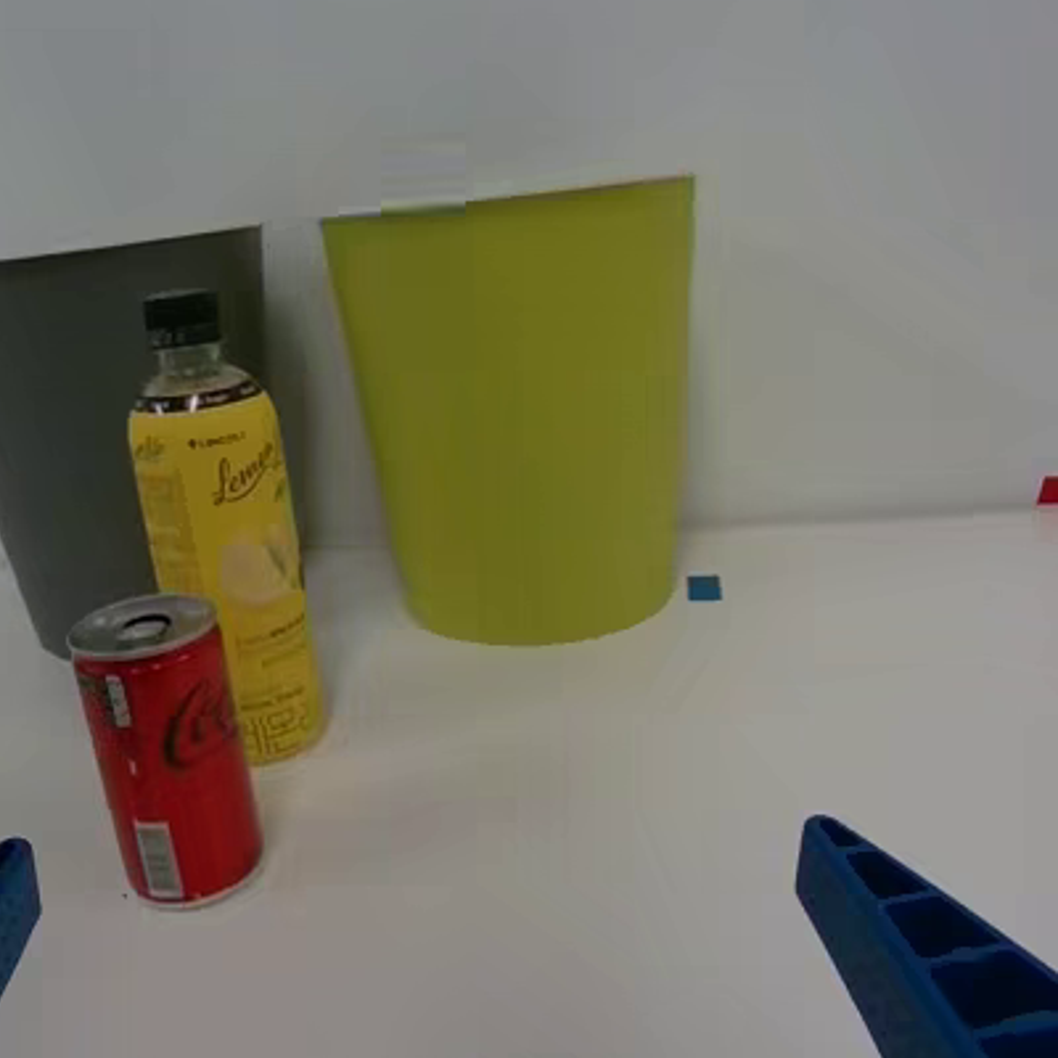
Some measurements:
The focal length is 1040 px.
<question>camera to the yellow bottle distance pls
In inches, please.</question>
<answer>roughly 16.4 in</answer>
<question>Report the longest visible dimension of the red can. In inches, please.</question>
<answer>roughly 4.4 in</answer>
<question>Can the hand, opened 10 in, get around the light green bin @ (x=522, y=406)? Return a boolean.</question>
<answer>true</answer>
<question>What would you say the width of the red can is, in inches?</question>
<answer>roughly 1.9 in</answer>
